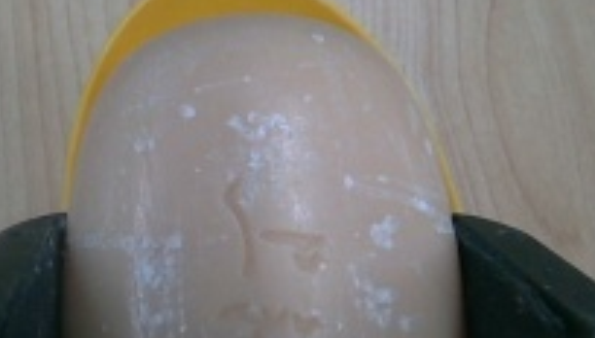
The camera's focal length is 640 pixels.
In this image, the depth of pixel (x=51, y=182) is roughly 16.9 centimeters.
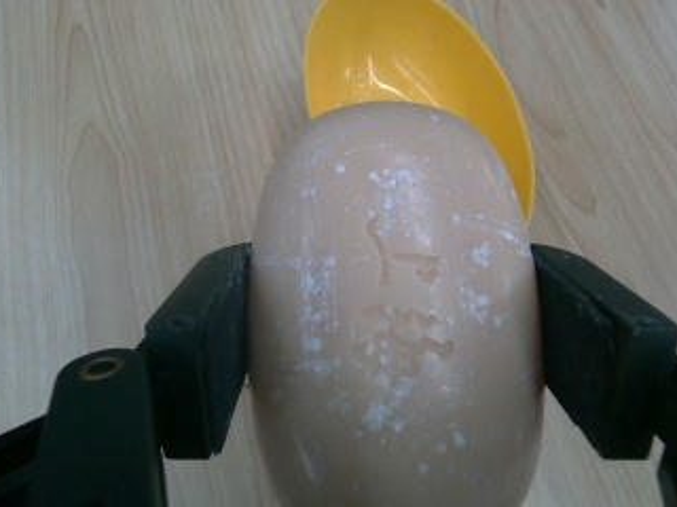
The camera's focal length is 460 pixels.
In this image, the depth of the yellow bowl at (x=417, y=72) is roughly 19.0 centimeters.
